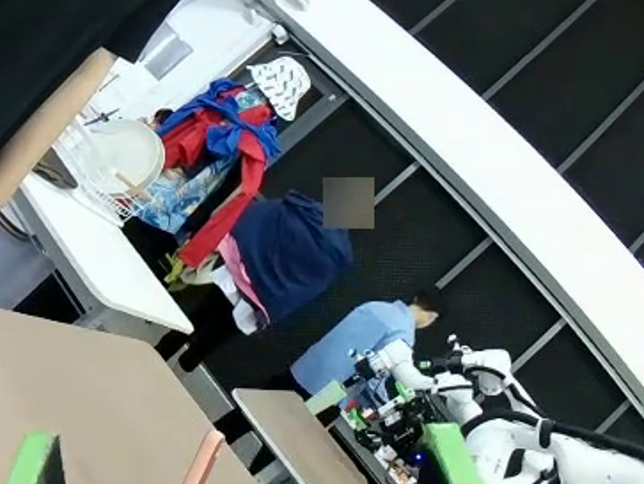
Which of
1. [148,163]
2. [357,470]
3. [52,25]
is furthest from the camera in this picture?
[357,470]

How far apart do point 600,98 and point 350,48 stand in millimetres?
1843

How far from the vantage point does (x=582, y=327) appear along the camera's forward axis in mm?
4120

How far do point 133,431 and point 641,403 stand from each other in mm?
4074

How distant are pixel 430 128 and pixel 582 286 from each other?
4.842 ft

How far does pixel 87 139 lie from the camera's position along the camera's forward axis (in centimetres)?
174.8

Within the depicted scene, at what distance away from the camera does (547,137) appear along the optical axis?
4.253 m

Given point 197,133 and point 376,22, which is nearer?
point 197,133

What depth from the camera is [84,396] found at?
2.595ft

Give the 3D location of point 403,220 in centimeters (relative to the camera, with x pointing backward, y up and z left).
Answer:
(-457.3, 15.2, -58.4)

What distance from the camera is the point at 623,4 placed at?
4346mm

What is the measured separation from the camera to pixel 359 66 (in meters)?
4.550

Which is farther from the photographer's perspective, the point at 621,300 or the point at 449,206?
the point at 449,206

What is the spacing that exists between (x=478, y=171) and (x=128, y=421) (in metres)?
3.733

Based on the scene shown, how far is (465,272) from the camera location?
14.769 feet

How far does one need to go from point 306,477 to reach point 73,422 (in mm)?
1492

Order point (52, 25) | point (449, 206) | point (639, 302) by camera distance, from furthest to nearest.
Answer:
point (449, 206) → point (639, 302) → point (52, 25)

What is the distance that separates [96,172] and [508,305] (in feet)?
11.076

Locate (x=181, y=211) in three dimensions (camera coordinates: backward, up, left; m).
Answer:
(-2.435, 0.118, 0.535)

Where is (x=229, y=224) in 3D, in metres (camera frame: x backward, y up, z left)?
(-2.271, 0.064, 0.325)

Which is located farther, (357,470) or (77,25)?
(357,470)

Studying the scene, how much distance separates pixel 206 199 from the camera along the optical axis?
8.014ft

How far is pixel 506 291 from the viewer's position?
14.594 ft
